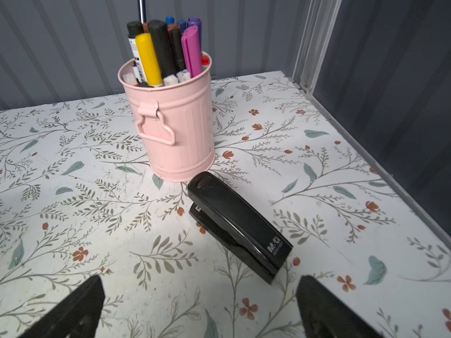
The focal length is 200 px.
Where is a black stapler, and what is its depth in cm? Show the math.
Location: (239, 224)
Edges: (189, 182), (282, 266)
Apparent size = √((282 - 189)² + (266 - 182)²) = 125 px
True size ≈ 9.6 cm
Depth = focal length · true size / apparent size = 200 · 9.6 / 125 = 15.4 cm
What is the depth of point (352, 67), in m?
0.317
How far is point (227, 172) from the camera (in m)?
0.251
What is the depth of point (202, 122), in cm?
19.7
